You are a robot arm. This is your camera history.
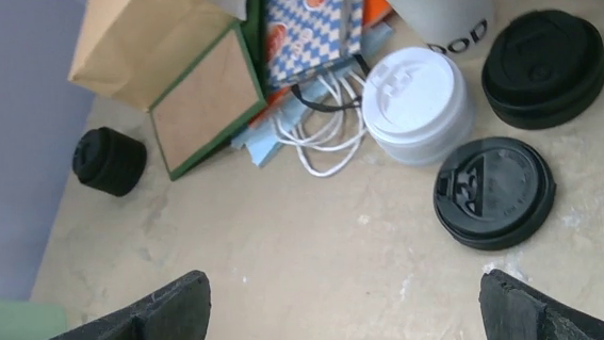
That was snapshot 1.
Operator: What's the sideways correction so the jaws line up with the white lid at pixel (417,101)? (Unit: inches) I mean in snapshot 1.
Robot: 2.2 inches to the right
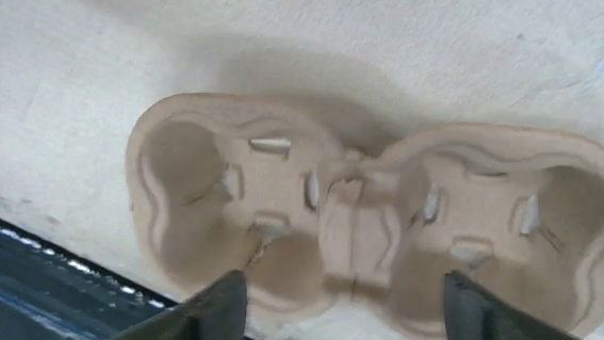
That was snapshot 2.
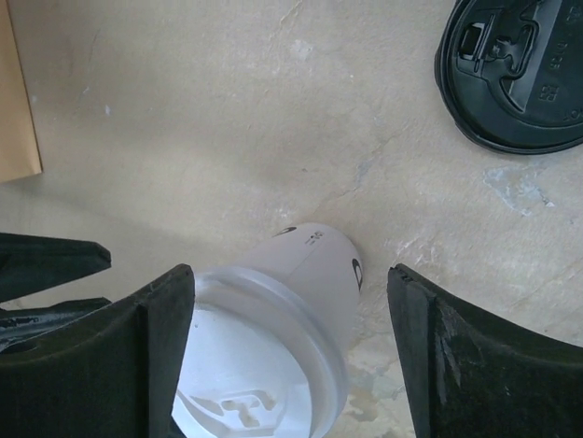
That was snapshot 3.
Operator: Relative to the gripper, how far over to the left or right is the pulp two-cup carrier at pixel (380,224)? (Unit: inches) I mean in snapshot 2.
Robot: 0.5 inches to the right
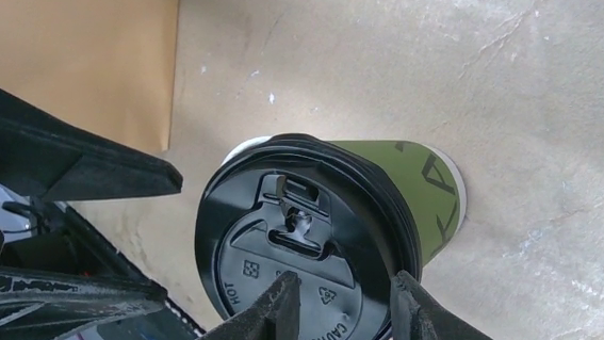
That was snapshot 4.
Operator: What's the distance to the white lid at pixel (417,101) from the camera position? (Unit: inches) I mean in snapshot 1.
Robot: 14.8 inches
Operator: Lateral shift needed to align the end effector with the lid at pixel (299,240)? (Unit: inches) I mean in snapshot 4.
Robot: 0.6 inches to the left
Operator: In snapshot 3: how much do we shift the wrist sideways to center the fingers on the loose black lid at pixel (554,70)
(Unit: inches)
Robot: 4.5 inches to the right
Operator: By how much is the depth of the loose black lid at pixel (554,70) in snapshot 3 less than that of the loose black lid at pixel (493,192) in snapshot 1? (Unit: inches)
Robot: 6.9 inches
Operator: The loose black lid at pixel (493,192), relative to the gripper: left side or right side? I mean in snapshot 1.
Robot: right
